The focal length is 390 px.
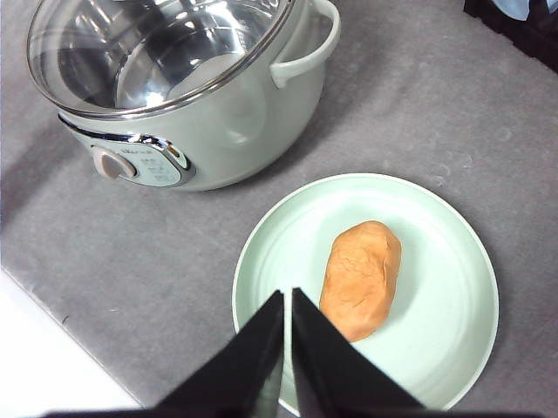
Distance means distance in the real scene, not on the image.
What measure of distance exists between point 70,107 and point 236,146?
0.129m

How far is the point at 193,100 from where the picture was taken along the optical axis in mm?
278

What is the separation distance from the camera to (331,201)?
353 millimetres

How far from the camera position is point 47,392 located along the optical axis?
0.353 metres

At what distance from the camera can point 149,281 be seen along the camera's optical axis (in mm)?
376

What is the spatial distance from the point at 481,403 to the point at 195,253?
26.3 centimetres

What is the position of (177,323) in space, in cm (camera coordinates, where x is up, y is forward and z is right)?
(-10.3, 35.3, -9.7)

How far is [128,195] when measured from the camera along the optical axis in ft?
1.389

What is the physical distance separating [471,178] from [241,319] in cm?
23.1

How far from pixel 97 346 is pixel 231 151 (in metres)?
0.216

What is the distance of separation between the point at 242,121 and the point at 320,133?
0.381 ft

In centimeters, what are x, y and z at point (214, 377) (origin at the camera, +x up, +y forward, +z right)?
(-3.3, 7.6, -1.4)

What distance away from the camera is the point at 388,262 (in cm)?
27.7

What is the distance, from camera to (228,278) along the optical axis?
1.181ft

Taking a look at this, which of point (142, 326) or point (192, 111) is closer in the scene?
point (192, 111)

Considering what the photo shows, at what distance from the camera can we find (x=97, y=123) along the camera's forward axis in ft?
0.975

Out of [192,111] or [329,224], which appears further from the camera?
[329,224]

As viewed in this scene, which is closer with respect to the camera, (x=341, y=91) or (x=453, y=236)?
(x=453, y=236)

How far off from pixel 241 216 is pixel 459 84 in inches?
9.82

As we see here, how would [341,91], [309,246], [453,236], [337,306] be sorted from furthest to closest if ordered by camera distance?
[341,91], [309,246], [453,236], [337,306]

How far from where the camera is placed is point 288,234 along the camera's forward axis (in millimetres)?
353

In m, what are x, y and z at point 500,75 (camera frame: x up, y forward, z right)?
(0.128, 0.382, 0.207)

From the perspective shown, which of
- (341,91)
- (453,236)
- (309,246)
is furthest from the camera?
(341,91)
